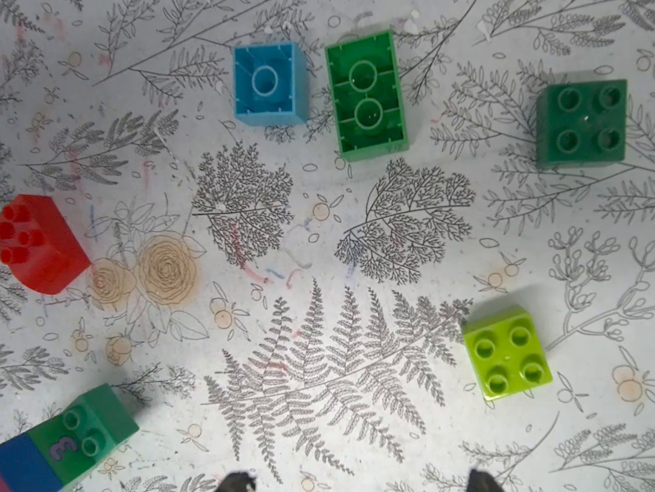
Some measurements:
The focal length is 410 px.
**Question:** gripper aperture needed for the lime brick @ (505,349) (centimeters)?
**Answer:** Roughly 3 centimeters.

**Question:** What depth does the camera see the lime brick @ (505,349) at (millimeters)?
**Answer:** Roughly 187 millimeters.

